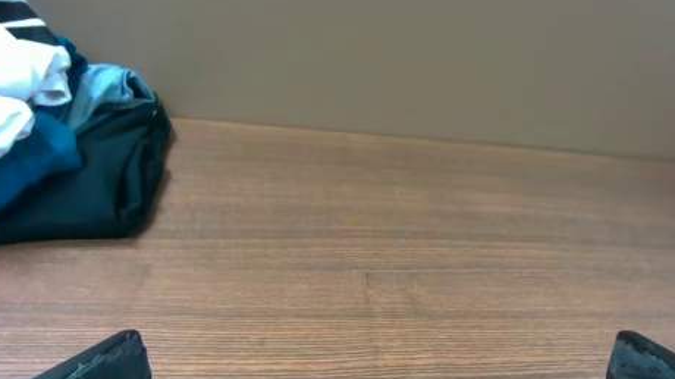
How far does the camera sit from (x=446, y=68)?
0.59 m

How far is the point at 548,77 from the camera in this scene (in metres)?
0.60

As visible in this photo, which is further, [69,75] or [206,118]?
[206,118]

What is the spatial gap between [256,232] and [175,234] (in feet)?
0.21

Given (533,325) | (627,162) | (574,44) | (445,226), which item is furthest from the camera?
(627,162)

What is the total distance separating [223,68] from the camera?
1.881 feet

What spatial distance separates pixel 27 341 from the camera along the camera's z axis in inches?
11.88

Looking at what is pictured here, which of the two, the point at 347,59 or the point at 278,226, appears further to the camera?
the point at 347,59

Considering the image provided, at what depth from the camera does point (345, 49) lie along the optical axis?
0.57 meters

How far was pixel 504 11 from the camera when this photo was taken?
1.805 ft

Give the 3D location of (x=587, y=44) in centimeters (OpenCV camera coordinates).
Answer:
(32.0, -18.5, 57.9)

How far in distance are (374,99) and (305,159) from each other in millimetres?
130

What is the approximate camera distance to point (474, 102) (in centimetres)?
61.7

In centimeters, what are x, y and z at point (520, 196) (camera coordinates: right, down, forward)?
(21.0, 0.8, 53.0)

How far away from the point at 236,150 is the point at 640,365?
0.50 m

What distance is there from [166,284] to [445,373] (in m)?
0.20

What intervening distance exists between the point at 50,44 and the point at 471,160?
0.46 metres

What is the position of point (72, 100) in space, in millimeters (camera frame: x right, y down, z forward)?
(-242, -82, 459)

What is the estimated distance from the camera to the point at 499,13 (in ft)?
1.81

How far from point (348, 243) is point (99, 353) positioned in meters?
0.34

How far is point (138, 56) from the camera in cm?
56.0

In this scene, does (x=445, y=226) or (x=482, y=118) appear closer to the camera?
(x=445, y=226)

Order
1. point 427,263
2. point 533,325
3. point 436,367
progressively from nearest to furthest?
point 436,367, point 533,325, point 427,263
